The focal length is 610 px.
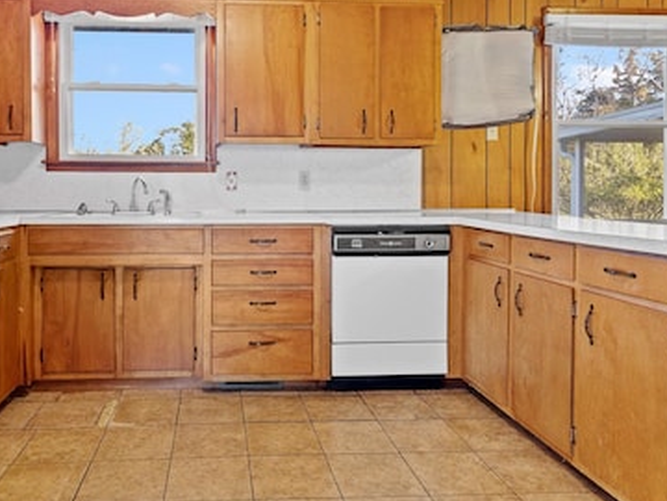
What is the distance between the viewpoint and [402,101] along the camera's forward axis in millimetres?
3543

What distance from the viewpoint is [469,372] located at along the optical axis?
3.38 metres

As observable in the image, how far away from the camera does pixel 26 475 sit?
2.22 metres

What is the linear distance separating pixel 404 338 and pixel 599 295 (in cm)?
127

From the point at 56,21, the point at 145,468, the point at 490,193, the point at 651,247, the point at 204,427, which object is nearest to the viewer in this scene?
the point at 651,247

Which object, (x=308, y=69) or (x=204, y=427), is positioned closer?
(x=204, y=427)

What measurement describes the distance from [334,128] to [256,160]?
1.72 ft

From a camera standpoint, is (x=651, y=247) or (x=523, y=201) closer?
(x=651, y=247)

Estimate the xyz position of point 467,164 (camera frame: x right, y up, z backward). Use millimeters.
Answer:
(839, 561, -4030)

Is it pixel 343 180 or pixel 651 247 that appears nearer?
pixel 651 247

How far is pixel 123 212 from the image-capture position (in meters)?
3.43

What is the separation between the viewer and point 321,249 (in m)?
3.24

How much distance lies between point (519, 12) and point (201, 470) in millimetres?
3335

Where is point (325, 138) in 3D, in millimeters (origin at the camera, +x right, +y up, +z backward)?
(-55, 644, -3473)

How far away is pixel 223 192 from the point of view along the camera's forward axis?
363 centimetres

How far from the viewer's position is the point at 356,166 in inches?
150

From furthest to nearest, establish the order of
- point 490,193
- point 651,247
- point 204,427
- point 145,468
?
point 490,193 → point 204,427 → point 145,468 → point 651,247

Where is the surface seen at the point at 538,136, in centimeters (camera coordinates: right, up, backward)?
(129, 74, -410)

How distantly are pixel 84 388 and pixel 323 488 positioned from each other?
1495 millimetres

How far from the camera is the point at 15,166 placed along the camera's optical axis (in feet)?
11.0

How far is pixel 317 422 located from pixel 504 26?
106 inches

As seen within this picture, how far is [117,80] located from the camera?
11.4ft

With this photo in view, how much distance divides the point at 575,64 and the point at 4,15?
3.53 m
